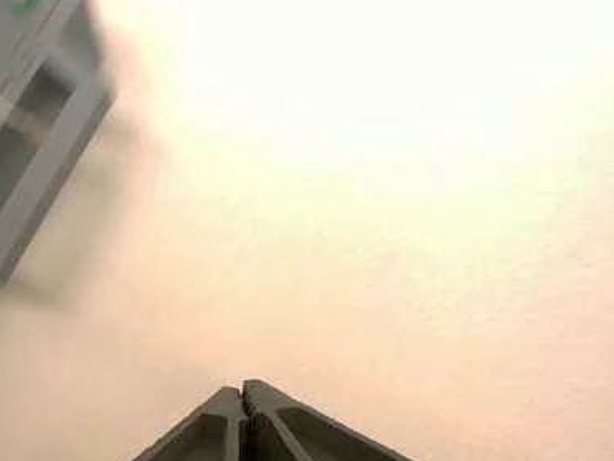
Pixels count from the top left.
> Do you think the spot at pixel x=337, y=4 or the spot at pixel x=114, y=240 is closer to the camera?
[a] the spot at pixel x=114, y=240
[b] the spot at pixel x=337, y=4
[a]
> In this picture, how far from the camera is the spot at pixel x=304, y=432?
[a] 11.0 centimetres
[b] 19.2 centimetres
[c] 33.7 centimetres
[a]
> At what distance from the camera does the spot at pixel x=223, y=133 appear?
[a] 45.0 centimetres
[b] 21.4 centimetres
[a]
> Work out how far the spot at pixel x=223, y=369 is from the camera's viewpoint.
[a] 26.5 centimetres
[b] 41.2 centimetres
[b]
